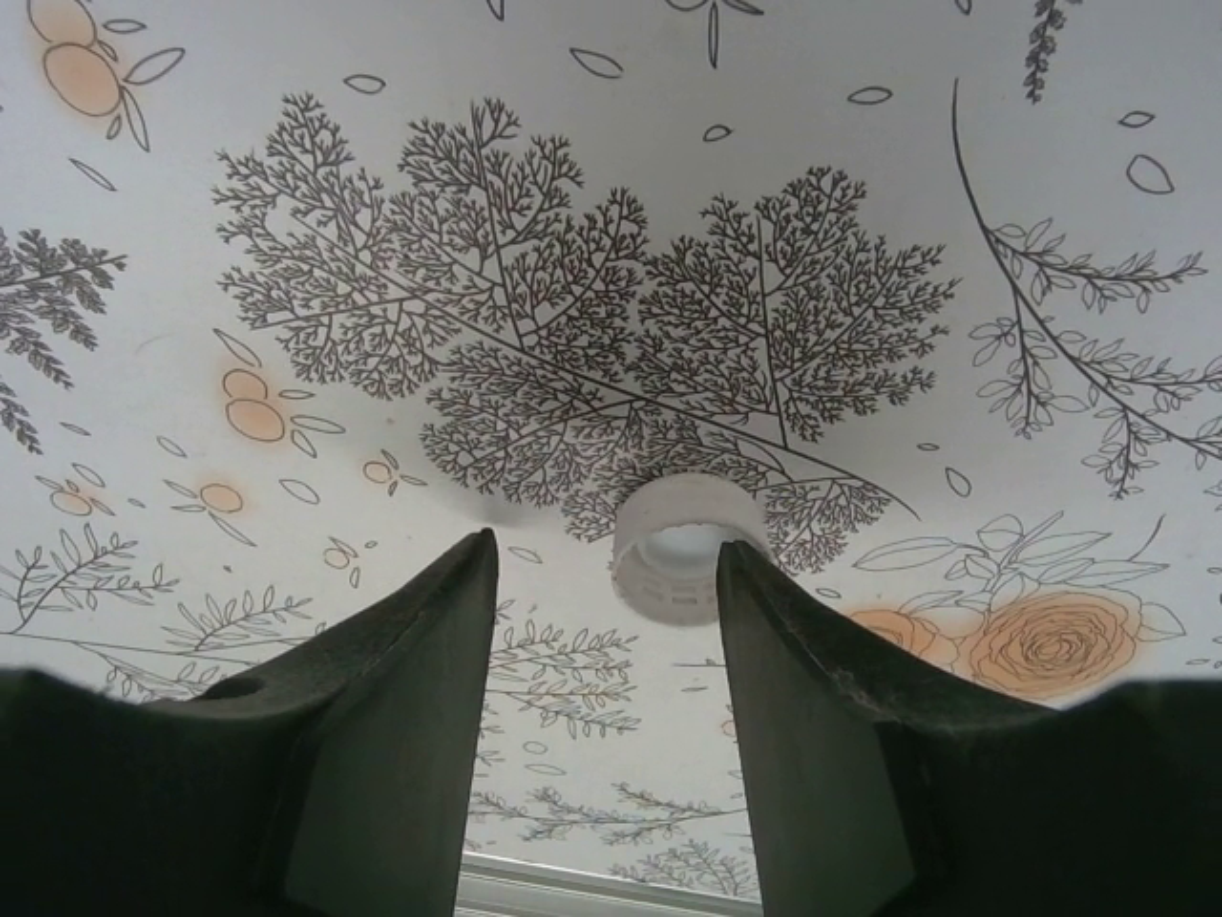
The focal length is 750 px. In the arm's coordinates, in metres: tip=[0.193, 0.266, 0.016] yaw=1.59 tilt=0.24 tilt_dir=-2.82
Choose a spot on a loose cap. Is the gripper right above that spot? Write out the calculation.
Loose cap: at (678, 554)
Going straight down, the gripper lands at: (606, 544)
Error right in the picture ≈ 0.014 m
Error up in the picture ≈ -0.004 m
Picture right, in the arm's axes = (cos(yaw), sin(yaw)) = (cos(1.59), sin(1.59)) = (-0.019, 1.000)
Picture up, in the arm's axes = (-sin(yaw), cos(yaw)) = (-1.000, -0.019)
Move = error right × picture right + error up × picture up = 0.014 × (-0.019, 1.000) + (-0.004) × (-1.000, -0.019) = (0.004, 0.014) m
New position = tip + move = (0.193, 0.266) + (0.004, 0.014) = (0.197, 0.280) m
Length of the move = √(0.004² + 0.014²) = 0.015 m
Lined up (within 0.02 m)? 0.015 < 0.02, so yes
